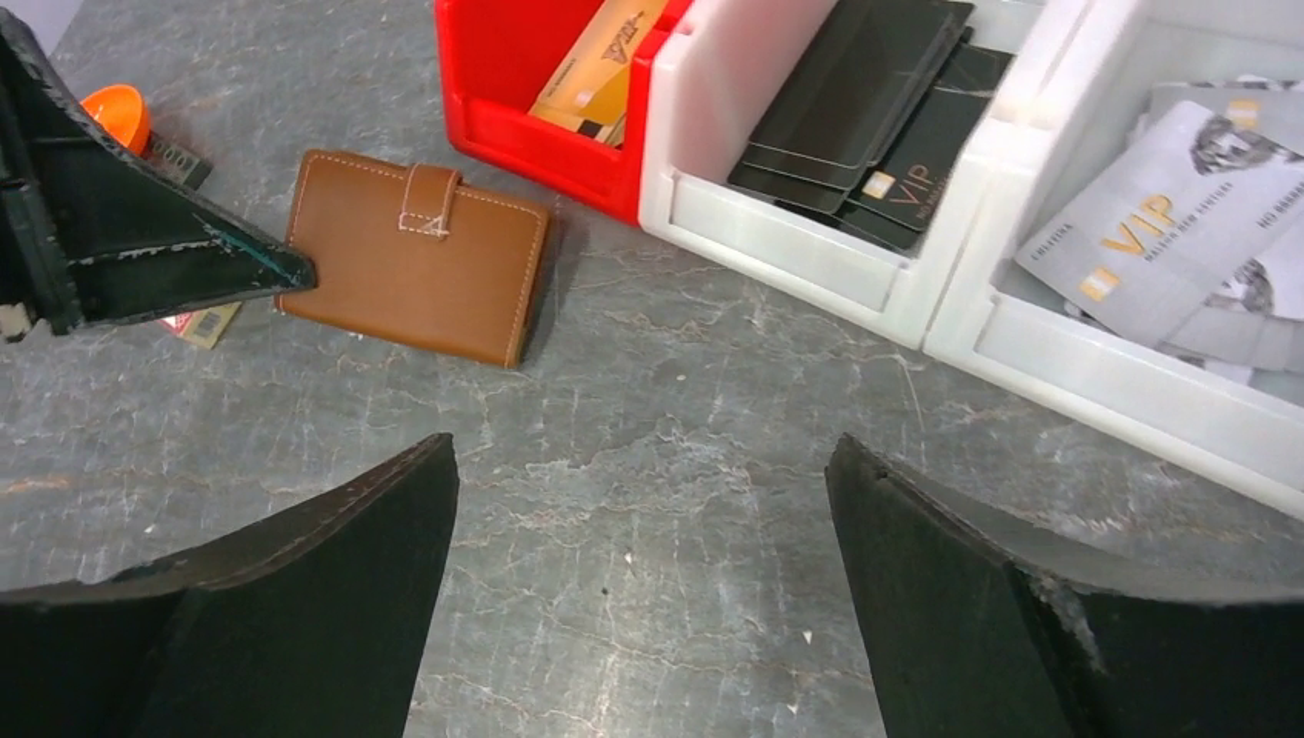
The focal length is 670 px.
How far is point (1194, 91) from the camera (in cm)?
24.1
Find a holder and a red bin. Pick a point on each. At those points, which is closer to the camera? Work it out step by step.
Holder: pixel (415, 254), depth ≈ 28.4 cm
Red bin: pixel (509, 93), depth ≈ 33.0 cm
Comparison: 28.4 < 33.0
Answer: holder
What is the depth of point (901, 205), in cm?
26.2
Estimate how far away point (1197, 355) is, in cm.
21.5
